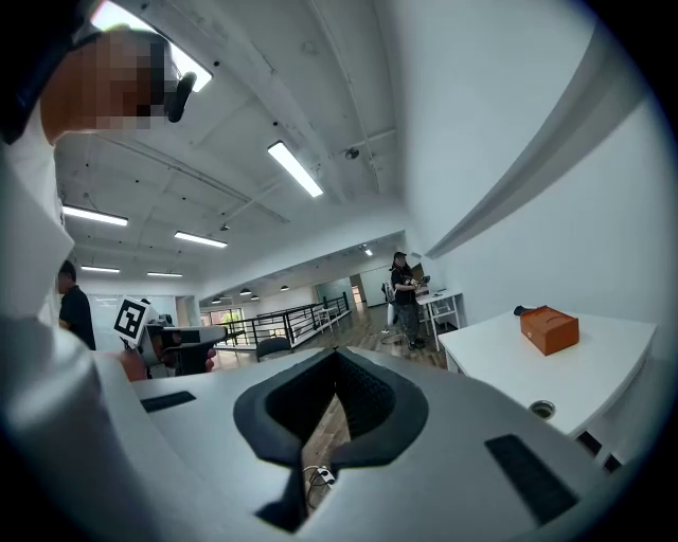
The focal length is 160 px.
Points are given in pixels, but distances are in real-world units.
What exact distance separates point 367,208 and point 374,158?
1.29 m

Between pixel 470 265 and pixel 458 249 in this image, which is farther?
pixel 458 249

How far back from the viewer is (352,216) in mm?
3611

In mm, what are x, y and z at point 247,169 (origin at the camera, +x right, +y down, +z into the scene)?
(-1534, -1668, 2286)

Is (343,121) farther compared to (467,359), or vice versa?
(343,121)

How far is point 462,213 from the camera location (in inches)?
43.87

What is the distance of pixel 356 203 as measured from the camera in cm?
360.0

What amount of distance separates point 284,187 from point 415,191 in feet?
7.90

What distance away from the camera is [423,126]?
1.09 meters

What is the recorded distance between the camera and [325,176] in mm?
2780

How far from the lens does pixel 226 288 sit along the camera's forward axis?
180.47 inches

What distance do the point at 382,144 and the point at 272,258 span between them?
11.806ft

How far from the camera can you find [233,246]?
4.69m

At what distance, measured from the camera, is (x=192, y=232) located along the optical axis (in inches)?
136.11

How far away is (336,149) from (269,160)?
3.618 ft

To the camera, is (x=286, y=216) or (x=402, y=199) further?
(x=286, y=216)

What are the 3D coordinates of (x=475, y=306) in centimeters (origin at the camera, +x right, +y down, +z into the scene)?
(163.9, 46.2, 155.4)
